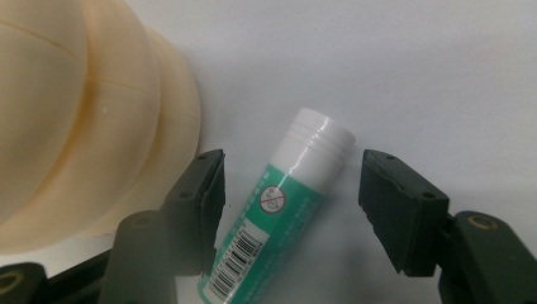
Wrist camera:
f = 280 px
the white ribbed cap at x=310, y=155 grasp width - 24 mm
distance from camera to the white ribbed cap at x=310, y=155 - 98 mm
